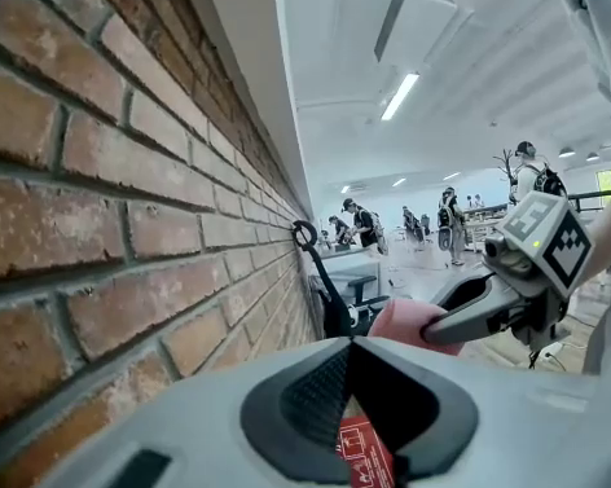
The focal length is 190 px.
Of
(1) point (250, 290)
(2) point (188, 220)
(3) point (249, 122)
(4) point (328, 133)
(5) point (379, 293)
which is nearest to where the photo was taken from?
(2) point (188, 220)

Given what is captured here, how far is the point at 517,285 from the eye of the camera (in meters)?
0.113

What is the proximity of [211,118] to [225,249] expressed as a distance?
24.7cm

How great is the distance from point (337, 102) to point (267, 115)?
8.525 feet

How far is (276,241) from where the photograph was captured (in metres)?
0.741

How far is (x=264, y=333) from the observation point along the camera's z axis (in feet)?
1.362

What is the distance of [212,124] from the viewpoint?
33.3 centimetres

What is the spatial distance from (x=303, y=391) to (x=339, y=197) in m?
4.807

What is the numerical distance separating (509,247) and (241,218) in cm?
46.3

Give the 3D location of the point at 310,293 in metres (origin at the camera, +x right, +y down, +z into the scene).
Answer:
(0.028, 0.368, 1.444)

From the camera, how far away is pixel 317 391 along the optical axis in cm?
7.5

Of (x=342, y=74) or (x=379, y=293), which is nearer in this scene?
(x=379, y=293)

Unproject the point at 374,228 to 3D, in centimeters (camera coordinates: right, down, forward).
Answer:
(105.9, -24.4, 287.2)

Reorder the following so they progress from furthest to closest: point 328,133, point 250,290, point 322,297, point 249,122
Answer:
1. point 328,133
2. point 322,297
3. point 249,122
4. point 250,290

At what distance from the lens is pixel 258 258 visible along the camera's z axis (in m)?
0.495

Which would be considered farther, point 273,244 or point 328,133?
point 328,133

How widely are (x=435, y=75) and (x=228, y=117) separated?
370.5 cm

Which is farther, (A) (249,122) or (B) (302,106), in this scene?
(B) (302,106)

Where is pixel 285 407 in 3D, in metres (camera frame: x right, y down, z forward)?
(-0.010, 0.058, 0.060)

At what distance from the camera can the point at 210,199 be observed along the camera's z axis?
0.308 meters

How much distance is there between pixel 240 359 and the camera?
0.282 metres

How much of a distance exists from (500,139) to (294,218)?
5559 millimetres

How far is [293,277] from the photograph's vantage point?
0.918 metres
